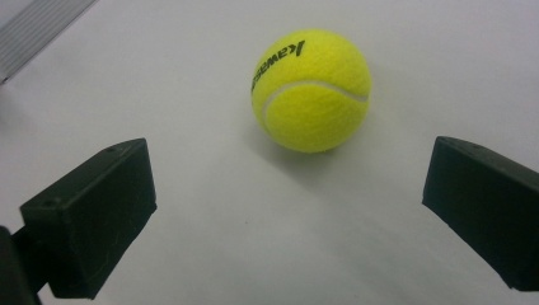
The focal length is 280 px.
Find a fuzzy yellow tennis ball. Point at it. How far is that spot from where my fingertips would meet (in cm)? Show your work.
Where the fingertips would meet: at (290, 168), depth ≈ 11.2 cm
Fuzzy yellow tennis ball: at (310, 90), depth ≈ 12.6 cm
Ahead = object depth - fingertip depth = 12.6 - 11.2 = 1.4 cm
Right of the fingertips ≈ 1.0 cm
Down from the fingertips ≈ -3.5 cm
Total distance = √(ahead² + right² + down²) = √(1.4² + 1.0² + (-3.5)²) = 3.9 cm
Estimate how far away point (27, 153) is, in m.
0.244
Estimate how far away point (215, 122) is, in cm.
20.5
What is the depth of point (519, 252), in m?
0.062
